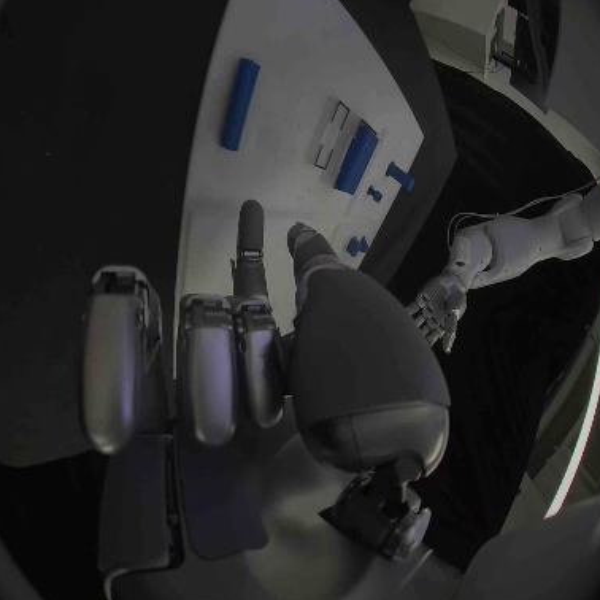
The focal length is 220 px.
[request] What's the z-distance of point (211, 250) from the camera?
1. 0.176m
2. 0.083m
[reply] 1
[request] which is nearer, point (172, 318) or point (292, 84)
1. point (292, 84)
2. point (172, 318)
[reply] 1
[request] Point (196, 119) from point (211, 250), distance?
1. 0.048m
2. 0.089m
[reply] 2
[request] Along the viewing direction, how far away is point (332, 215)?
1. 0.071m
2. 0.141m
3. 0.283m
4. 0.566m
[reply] 3
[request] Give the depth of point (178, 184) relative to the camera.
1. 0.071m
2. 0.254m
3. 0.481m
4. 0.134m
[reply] 4
